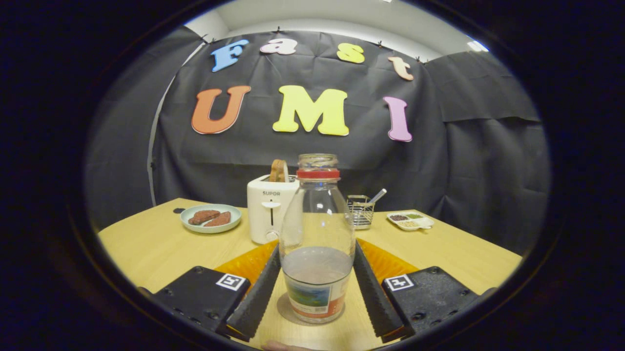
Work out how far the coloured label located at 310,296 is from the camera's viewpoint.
9.8 cm
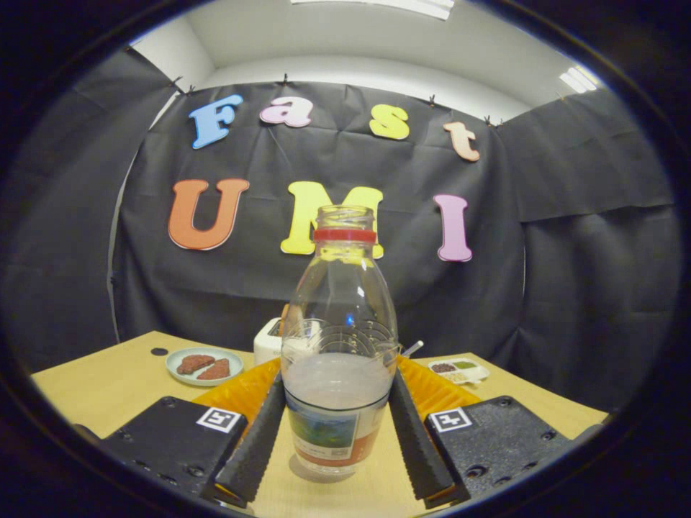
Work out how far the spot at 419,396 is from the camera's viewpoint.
8.7 cm
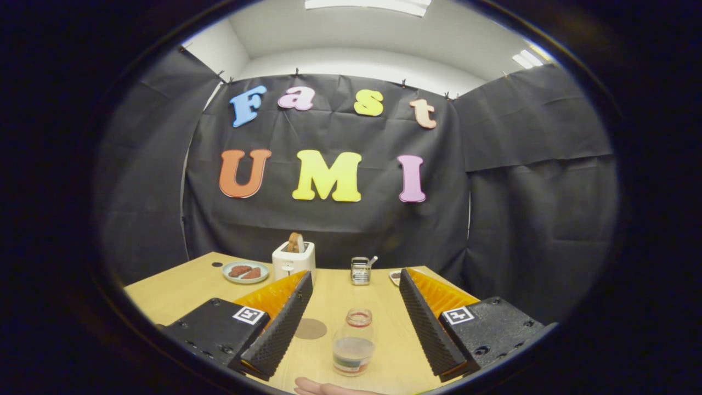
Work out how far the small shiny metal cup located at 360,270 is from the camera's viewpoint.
61.7 cm
